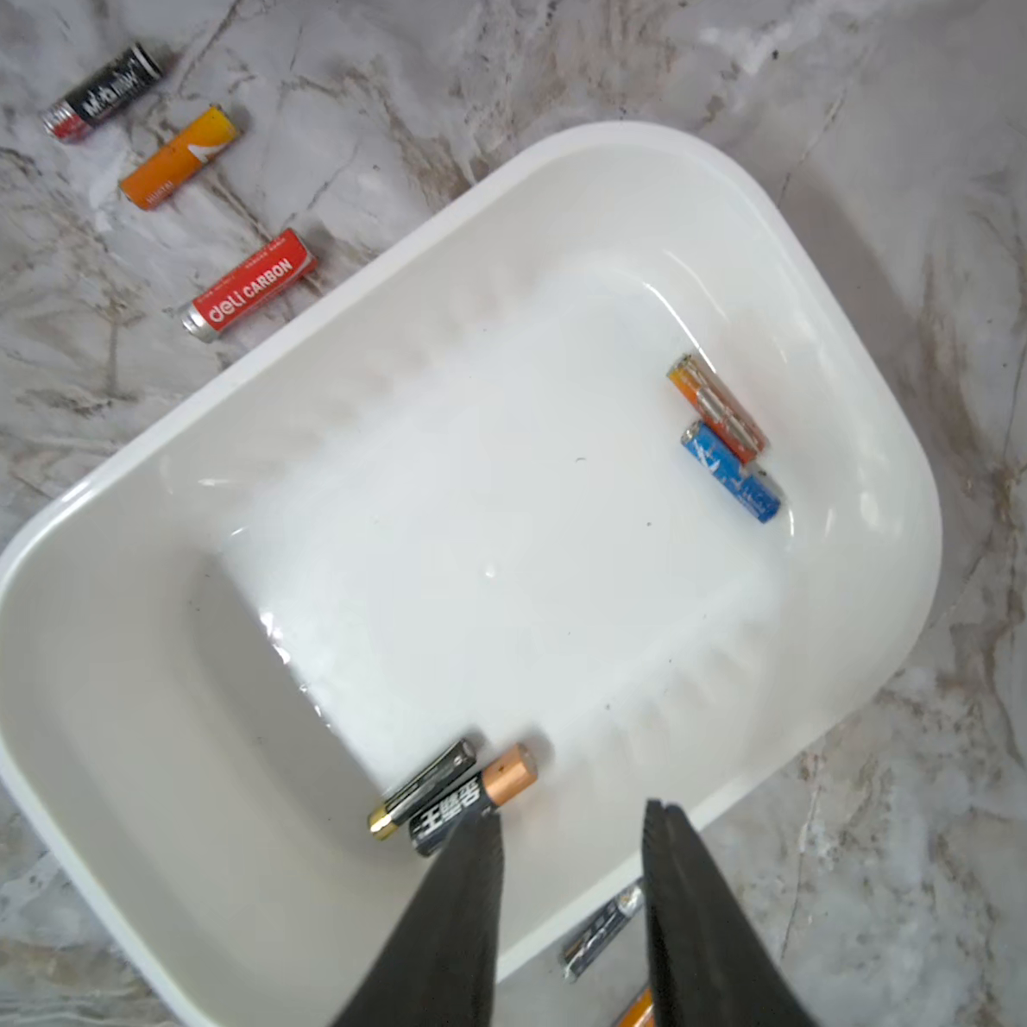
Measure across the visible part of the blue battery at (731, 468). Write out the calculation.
Real size ≈ 4.3 cm
Edges: (689, 427), (776, 513)
Size in the image = √((776 − 689)² + (513 − 427)²) = 122 px
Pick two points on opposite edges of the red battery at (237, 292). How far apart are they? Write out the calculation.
Real size ≈ 4.8 cm
Edges: (186, 329), (305, 245)
Size in the image = √((305 − 186)² + (329 − 245)²) = 146 px
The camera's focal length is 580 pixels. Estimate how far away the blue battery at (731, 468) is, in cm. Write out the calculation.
Distance from the camera = focal length × real size ÷ size in the image = 580 × 4.3 ÷ 122 = 20.4 cm
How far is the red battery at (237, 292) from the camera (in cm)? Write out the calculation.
Distance from the camera = focal length × real size ÷ size in the image = 580 × 4.8 ÷ 146 = 19.1 cm
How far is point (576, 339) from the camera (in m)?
0.215
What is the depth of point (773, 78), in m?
0.215
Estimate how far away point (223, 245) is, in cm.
21.0
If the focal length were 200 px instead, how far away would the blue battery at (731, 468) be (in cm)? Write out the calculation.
Distance from the camera = focal length × real size ÷ size in the image = 200 × 4.3 ÷ 122 = 7.0 cm
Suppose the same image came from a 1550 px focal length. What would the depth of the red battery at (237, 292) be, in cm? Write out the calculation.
Distance from the camera = focal length × real size ÷ size in the image = 1550 × 4.8 ÷ 146 = 51.0 cm
